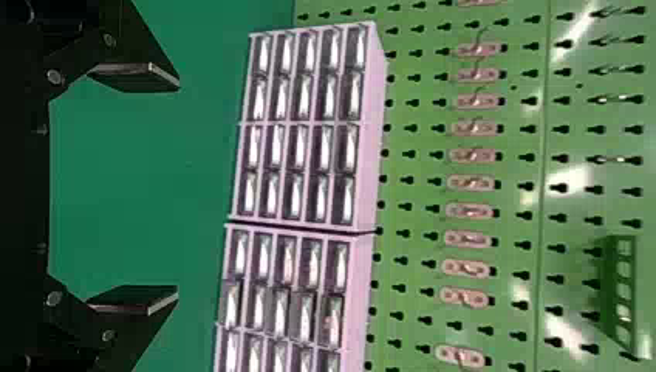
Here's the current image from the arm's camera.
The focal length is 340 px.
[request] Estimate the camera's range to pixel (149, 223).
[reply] 0.411 meters.
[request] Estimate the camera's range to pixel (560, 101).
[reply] 0.567 meters.
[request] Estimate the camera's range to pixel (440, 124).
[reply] 0.613 meters.
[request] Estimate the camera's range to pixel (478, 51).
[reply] 0.603 meters.
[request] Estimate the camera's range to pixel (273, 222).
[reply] 0.530 meters.
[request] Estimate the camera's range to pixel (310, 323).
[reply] 0.477 meters.
